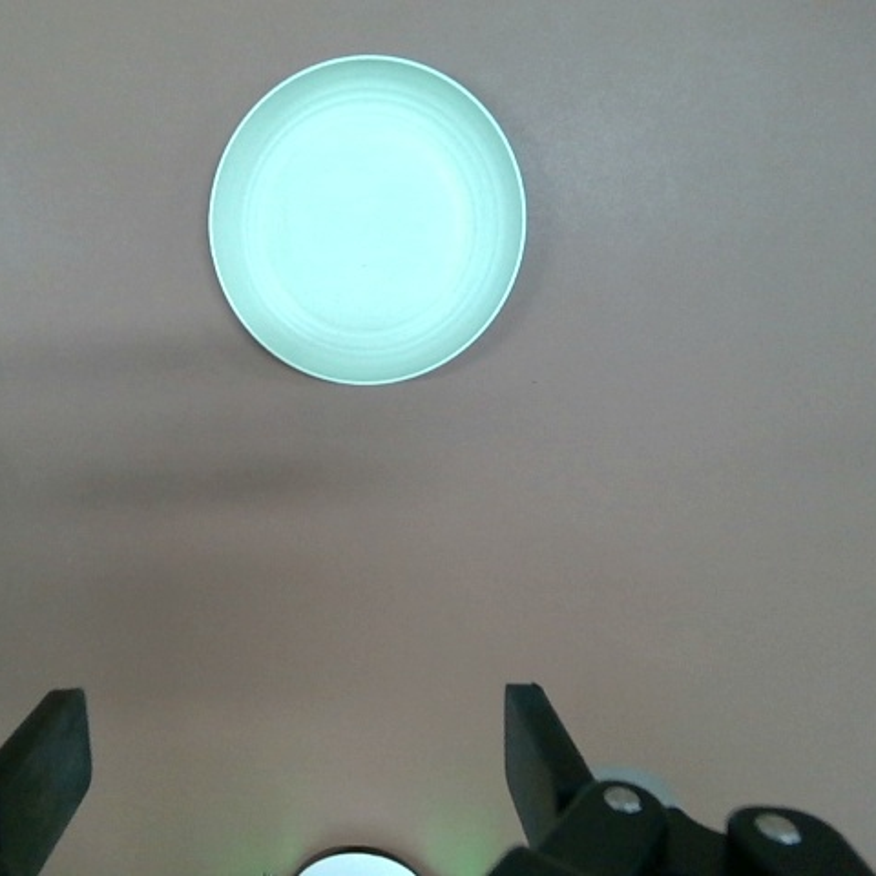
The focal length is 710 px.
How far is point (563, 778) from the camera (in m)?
0.113
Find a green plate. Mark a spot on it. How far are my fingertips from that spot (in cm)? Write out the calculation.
Where the fingertips would meet: pixel (297, 698), depth ~ 16.4 cm
Green plate: pixel (369, 201), depth ~ 51.5 cm
Forward = object depth - fingertip depth = 51.5 - 16.4 = 35.1 cm
Right of the fingertips ~ 2.9 cm
Down from the fingertips ~ -23.5 cm
Distance = sqrt(forward**2 + right**2 + down**2) = sqrt(35.1**2 + 2.9**2 + (-23.5)**2) = 42.3 cm
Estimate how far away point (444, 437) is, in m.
0.563
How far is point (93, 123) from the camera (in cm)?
51.7
